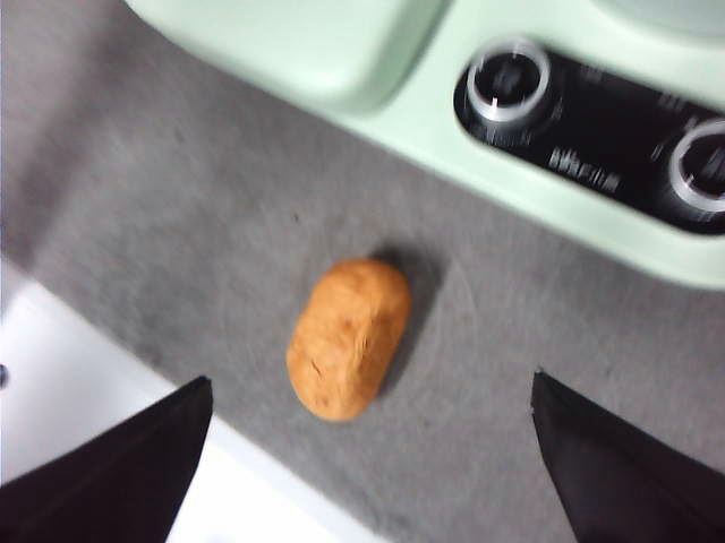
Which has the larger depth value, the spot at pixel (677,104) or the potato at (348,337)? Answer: the potato at (348,337)
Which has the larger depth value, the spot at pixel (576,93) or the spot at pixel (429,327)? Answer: the spot at pixel (429,327)
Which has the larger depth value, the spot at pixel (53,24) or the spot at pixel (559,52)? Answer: the spot at pixel (53,24)
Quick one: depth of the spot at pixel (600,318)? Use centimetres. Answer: 26.4 centimetres
